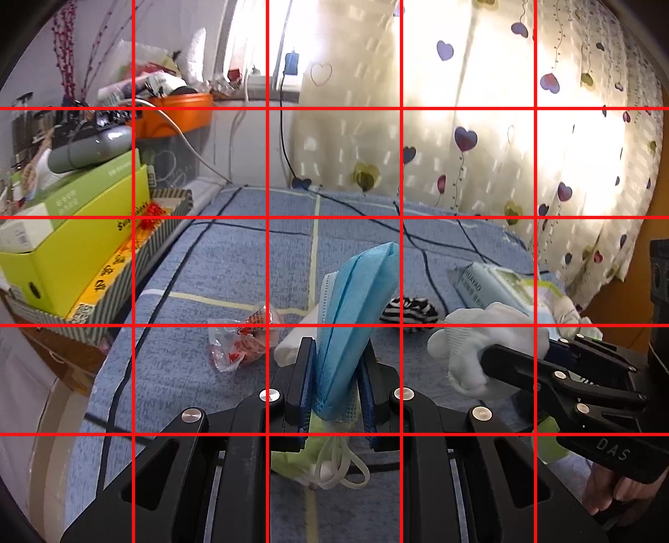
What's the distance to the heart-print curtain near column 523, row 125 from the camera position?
Roughly 17.0 in.
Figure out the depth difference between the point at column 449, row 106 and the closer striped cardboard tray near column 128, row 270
by 8.6 in
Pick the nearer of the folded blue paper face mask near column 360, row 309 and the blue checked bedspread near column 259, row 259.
Closer: the folded blue paper face mask
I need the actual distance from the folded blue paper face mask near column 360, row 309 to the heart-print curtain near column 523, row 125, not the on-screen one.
Around 28.0 in.
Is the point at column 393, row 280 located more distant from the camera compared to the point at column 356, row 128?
no
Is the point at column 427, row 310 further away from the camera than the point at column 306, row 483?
yes
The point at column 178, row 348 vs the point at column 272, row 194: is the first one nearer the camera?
yes
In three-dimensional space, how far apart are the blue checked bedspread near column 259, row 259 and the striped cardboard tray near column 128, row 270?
My estimate is 6.7 in.
